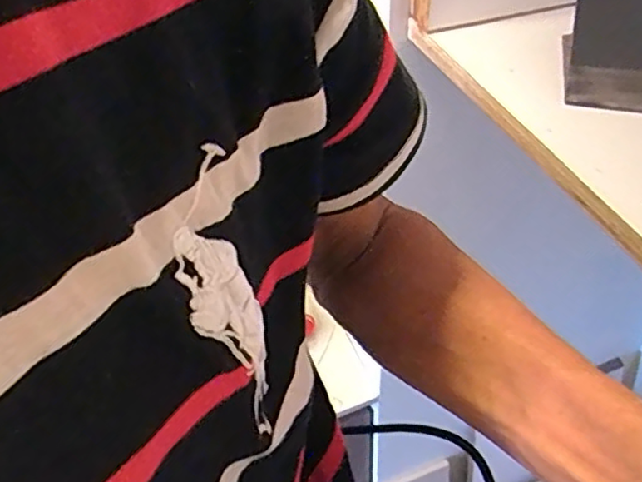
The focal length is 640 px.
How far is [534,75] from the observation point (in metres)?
0.477

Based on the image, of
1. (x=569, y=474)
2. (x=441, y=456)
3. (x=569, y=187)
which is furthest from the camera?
(x=441, y=456)

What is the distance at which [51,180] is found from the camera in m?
0.146

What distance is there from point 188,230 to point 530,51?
41.9cm

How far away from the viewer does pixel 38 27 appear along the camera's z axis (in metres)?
0.141

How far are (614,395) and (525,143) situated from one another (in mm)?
253

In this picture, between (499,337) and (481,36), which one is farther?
(481,36)

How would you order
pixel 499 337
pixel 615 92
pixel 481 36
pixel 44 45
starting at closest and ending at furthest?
1. pixel 44 45
2. pixel 499 337
3. pixel 615 92
4. pixel 481 36

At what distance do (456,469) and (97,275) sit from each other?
125.6 centimetres

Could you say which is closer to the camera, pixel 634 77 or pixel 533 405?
pixel 533 405

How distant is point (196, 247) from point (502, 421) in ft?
0.505

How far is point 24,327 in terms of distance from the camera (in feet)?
0.492

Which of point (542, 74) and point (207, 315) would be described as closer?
point (207, 315)

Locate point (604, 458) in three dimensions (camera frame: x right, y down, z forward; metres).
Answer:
(0.101, 0.077, 0.220)

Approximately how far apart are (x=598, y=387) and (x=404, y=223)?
0.462 feet

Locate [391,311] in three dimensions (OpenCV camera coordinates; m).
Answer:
(0.036, 0.036, 0.321)

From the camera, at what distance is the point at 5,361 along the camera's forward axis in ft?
0.490

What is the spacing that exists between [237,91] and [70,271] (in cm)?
7.3

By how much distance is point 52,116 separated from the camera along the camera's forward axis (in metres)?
0.143

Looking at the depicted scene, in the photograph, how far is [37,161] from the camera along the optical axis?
14.3 centimetres

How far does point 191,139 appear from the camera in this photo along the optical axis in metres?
0.179

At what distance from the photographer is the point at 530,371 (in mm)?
256

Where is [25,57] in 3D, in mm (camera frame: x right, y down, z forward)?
(-60, -38, 138)
